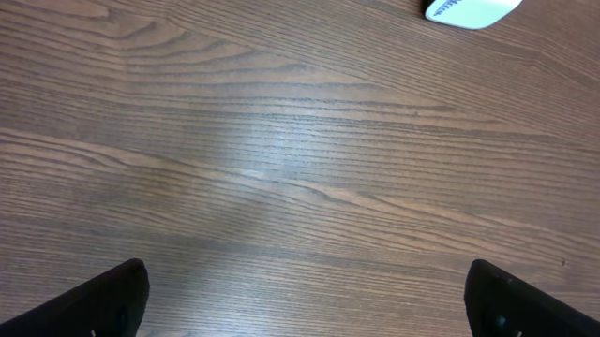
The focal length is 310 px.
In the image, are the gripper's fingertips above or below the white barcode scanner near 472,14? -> In the image, the gripper's fingertips are below the white barcode scanner near 472,14.
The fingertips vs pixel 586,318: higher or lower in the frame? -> The fingertips are higher in the frame.
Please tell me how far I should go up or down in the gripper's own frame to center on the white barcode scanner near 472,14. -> For the arm to point straight at the white barcode scanner near 472,14, its up/down shift in the tool frame is 3.1 in up.
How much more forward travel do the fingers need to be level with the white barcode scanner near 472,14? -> Depth-wise, along the approach, the white barcode scanner near 472,14 lies in front of the fingers by 11.8 in.
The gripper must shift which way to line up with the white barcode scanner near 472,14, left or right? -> With respect to the fingers, the white barcode scanner near 472,14 is located on the right.
